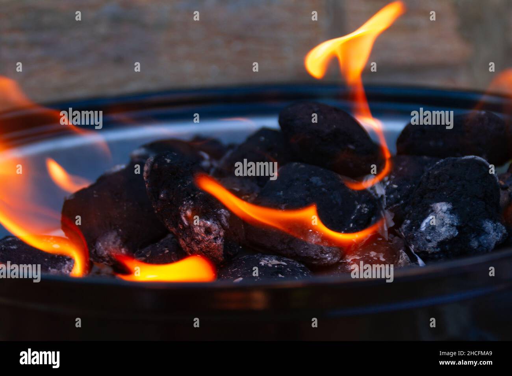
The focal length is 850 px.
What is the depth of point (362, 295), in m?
0.290
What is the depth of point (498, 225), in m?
0.354
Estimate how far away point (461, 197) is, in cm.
36.2
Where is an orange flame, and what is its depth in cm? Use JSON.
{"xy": [284, 217], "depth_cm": 37.7}
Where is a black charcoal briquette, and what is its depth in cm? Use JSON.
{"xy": [191, 208], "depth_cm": 36.1}
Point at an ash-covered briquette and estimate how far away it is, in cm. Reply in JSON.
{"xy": [329, 209], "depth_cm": 38.0}
